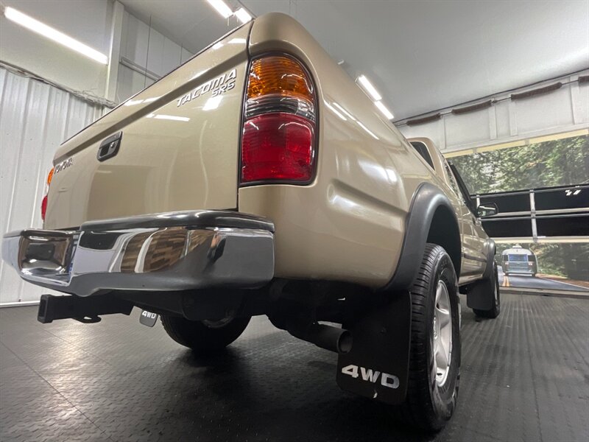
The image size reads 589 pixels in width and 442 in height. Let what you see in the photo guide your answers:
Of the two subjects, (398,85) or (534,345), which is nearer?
(534,345)

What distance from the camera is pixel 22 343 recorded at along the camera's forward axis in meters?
2.44

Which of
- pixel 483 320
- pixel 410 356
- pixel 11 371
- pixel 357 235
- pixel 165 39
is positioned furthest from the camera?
pixel 165 39

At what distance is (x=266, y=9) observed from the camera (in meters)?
5.27

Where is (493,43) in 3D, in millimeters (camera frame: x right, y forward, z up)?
(3780, 5746, 3375)

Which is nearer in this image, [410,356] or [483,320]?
[410,356]

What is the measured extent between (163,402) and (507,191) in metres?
7.92

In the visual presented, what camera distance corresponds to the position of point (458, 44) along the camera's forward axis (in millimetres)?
5812

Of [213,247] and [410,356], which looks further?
[410,356]

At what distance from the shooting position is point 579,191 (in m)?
5.97

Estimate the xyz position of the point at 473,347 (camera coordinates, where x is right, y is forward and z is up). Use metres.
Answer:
(1.42, 2.41, -1.01)

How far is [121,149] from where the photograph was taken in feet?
3.76

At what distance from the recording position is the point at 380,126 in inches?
47.2

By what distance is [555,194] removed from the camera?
630 cm

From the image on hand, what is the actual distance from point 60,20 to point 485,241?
687 centimetres

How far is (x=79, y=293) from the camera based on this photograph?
2.71 ft

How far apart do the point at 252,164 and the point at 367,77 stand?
23.8 ft

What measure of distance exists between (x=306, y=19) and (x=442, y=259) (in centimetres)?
568

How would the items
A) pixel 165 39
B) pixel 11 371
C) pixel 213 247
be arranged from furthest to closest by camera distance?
pixel 165 39, pixel 11 371, pixel 213 247

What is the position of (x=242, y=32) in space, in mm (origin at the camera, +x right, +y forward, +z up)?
(-151, 882, 548)

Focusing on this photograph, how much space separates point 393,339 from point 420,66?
7058mm

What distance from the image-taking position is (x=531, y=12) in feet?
16.4

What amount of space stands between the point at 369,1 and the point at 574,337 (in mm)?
5330
